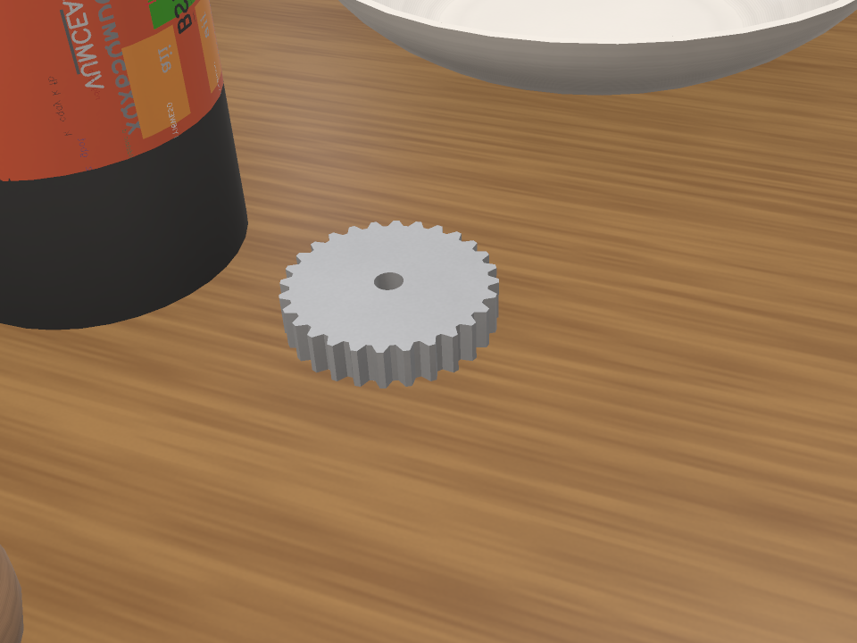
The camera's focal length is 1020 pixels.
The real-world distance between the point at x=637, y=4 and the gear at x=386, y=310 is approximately 0.197 m.
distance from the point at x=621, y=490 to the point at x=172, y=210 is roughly 0.117 m
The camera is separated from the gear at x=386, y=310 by 0.222 m.
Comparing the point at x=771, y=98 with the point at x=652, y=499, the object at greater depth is the point at x=771, y=98.
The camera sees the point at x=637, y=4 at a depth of 0.363 m.
